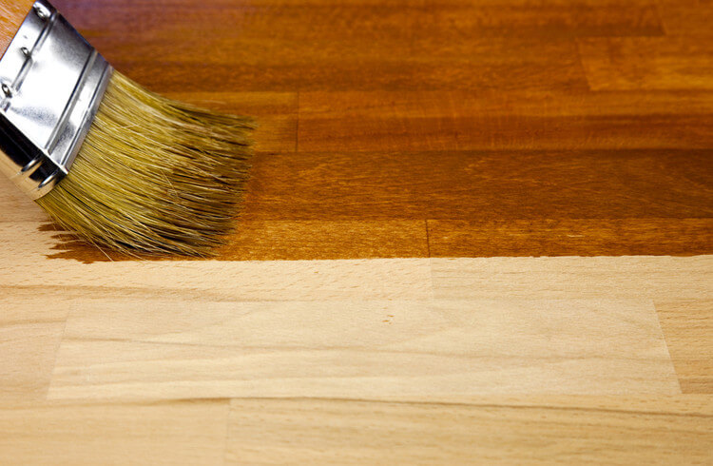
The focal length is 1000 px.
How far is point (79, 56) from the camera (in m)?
0.338
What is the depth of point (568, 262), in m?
0.341
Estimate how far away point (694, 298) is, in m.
0.334
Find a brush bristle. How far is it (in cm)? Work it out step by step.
Position in the image: (153, 175)
Edge pixels: (37, 202), (250, 152)
Apparent size = sqrt((250 - 37)^2 + (202 - 152)^2) = 219 px
Physical size ≈ 7.5 cm
Distance from the camera = focal length * physical size / apparent size = 1000 * 7.5 / 219 = 34.2 cm
